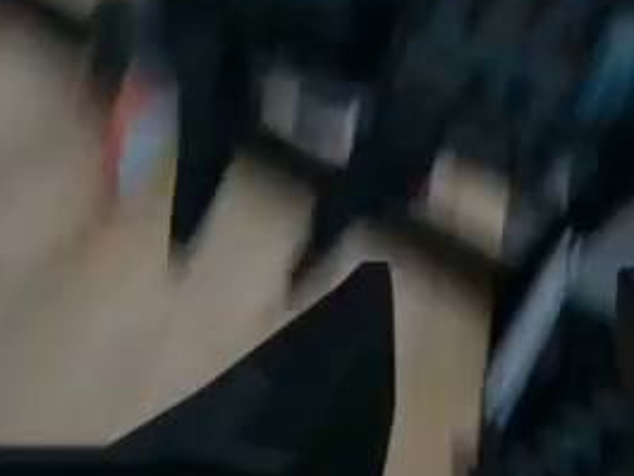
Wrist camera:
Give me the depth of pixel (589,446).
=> Somewhere near 798 mm.
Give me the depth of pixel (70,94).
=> Around 652 mm.
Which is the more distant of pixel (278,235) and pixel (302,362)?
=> It would be pixel (278,235).
